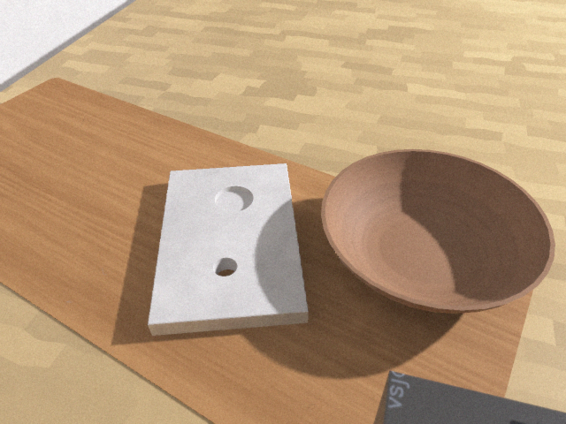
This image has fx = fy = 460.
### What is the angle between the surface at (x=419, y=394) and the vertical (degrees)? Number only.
90

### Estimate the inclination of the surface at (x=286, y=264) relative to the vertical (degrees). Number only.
90

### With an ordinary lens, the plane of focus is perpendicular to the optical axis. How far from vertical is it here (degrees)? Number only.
44

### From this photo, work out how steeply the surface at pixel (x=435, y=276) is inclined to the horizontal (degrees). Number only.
0

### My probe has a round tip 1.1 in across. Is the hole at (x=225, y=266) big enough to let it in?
no

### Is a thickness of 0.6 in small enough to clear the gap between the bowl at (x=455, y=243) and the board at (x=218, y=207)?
yes

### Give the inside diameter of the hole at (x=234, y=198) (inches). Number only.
1.3

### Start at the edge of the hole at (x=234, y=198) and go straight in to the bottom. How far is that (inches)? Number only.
0.2

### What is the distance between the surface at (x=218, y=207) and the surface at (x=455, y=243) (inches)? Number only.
7.7

